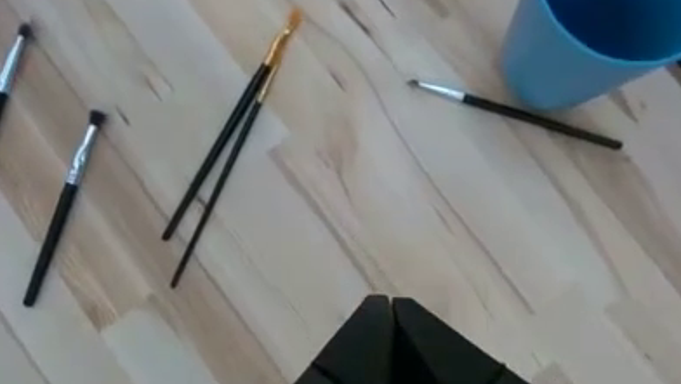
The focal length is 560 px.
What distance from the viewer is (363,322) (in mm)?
90

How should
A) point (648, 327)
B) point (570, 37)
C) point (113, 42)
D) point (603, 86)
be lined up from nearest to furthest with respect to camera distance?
1. point (570, 37)
2. point (603, 86)
3. point (648, 327)
4. point (113, 42)

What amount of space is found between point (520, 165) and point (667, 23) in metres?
0.113

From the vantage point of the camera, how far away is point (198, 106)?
0.373 m

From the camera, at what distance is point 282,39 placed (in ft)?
1.236

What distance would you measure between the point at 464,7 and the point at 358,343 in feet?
1.114

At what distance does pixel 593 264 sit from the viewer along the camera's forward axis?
352 mm

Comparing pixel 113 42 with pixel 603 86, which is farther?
pixel 113 42

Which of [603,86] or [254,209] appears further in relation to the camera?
[254,209]

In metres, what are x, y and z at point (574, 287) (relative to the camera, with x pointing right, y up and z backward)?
(0.146, -0.060, -0.350)

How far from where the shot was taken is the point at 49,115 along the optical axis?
0.375m

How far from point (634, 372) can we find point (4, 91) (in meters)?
0.443

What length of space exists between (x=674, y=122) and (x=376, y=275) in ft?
0.709

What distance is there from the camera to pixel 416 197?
0.361 m

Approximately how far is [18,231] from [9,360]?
0.270ft

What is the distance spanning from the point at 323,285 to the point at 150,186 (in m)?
0.130

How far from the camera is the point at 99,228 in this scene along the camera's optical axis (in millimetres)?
363

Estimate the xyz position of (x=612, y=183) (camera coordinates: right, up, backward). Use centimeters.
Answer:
(17.3, 0.5, -36.0)

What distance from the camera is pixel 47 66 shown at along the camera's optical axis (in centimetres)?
38.0

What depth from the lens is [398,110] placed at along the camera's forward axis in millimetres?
370

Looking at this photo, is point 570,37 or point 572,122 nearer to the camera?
point 570,37

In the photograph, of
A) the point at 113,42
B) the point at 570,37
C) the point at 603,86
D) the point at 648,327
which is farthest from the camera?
the point at 113,42

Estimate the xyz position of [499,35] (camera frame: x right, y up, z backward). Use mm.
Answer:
(104, 102, -376)
